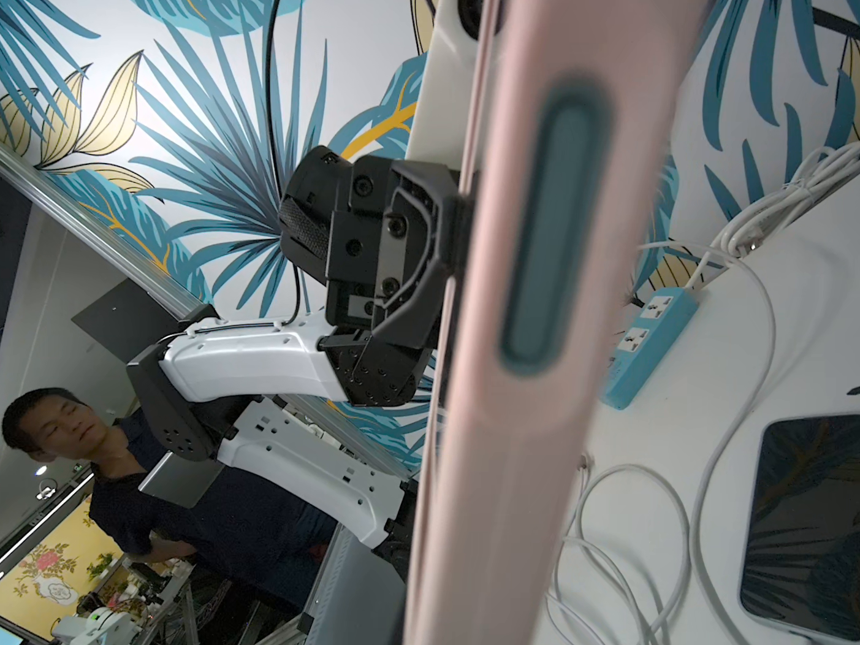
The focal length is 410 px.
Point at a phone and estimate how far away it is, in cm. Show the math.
Position in the image: (813, 568)
Edge pixels: (810, 637), (816, 416)
Size in pixels = √((816 − 810)² + (637 − 416)²) = 221 px
Actual size ≈ 14.7 cm
Distance from the camera = focal length × actual size ÷ size in pixels = 410 × 14.7 ÷ 221 = 27.3 cm
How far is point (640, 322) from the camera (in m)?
0.536
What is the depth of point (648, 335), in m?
0.510
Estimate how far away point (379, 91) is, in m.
0.544
